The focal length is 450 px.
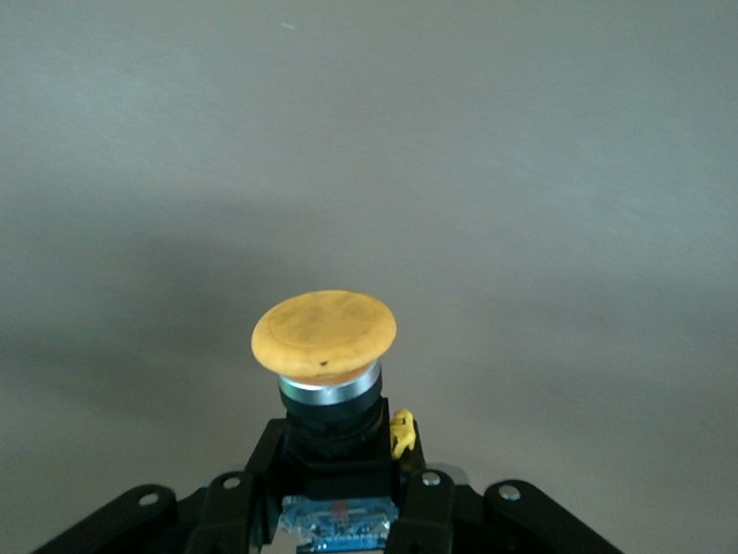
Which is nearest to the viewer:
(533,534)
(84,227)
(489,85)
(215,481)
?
(533,534)

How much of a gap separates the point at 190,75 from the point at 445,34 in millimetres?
173

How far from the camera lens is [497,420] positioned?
34.0cm

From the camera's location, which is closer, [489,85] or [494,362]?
[489,85]

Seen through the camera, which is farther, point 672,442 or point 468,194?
point 672,442

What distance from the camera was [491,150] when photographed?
30.3 centimetres

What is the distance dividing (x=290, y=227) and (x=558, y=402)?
0.24m

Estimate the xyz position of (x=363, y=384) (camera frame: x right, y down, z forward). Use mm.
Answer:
(-2, 29, 124)

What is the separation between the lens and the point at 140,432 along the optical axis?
35.1 centimetres

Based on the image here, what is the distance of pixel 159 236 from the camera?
0.32 metres

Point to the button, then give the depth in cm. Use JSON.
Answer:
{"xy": [324, 335], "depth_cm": 12.2}

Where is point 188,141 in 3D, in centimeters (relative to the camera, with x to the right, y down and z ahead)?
(-12.7, -9.5, 30.8)

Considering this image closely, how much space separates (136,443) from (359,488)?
0.980 feet

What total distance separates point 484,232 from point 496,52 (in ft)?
0.39

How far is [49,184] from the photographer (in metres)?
0.32

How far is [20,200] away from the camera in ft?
1.05

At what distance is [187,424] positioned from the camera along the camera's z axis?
0.35m

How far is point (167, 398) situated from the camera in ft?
1.13
